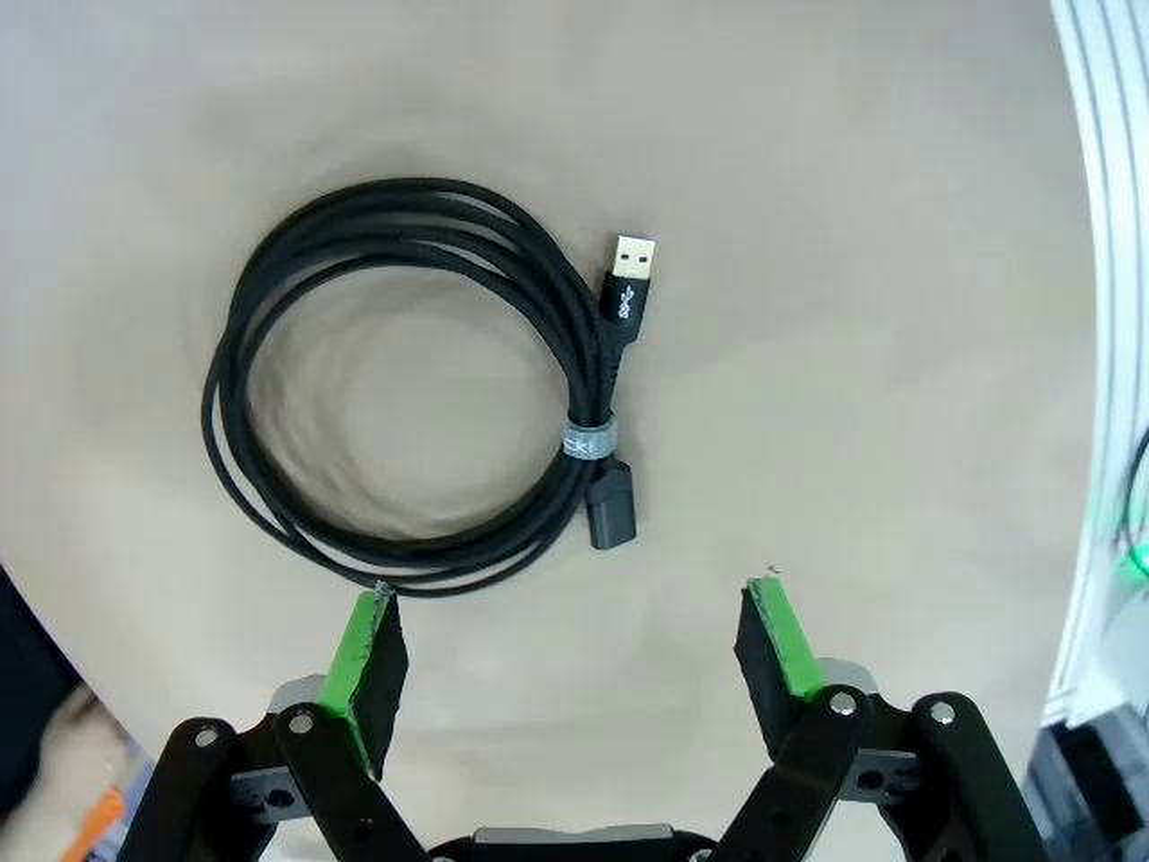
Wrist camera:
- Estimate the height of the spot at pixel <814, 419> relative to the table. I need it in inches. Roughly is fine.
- Approximately 0 inches.
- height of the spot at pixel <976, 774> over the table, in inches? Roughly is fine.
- Approximately 6 inches.
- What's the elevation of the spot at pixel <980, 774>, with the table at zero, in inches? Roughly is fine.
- Approximately 6 inches.
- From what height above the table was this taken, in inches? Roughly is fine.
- Approximately 8 inches.
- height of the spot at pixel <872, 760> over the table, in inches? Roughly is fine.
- Approximately 6 inches.
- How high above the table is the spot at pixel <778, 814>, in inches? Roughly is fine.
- Approximately 6 inches.
